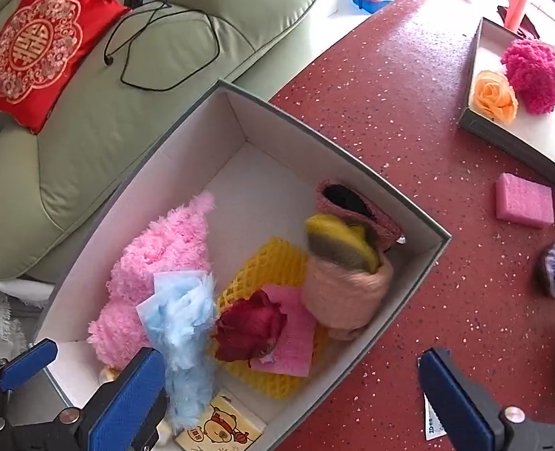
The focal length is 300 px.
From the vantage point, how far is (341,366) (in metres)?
0.170

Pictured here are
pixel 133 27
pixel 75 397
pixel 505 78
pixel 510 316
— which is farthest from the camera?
pixel 133 27

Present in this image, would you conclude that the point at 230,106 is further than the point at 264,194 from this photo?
No

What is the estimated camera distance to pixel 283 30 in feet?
1.719

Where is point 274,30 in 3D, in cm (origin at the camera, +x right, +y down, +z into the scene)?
(-1.0, -38.8, 51.2)

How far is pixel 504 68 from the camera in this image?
0.936 ft

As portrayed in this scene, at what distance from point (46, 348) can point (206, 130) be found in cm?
21.6

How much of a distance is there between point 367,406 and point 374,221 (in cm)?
16.4

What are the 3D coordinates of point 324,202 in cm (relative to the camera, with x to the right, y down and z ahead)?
(3.4, -1.7, 21.7)

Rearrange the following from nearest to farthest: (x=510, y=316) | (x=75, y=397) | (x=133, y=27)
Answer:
(x=75, y=397) < (x=510, y=316) < (x=133, y=27)

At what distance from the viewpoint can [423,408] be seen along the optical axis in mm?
216

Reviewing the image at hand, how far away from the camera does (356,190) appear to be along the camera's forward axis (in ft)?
0.698

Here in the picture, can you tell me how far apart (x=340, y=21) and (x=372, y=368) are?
1333 millimetres

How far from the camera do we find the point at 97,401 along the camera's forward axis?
0.221ft

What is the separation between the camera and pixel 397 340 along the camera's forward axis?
0.238 m

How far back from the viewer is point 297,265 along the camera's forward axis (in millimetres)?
242

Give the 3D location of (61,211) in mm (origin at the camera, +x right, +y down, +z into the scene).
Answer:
(-433, -43, 500)

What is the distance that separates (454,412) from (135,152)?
600mm

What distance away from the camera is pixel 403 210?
181 millimetres

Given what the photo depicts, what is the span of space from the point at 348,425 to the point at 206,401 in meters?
0.129

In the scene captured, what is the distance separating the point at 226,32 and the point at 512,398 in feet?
2.287

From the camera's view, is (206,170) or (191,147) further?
(206,170)

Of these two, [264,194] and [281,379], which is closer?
[281,379]
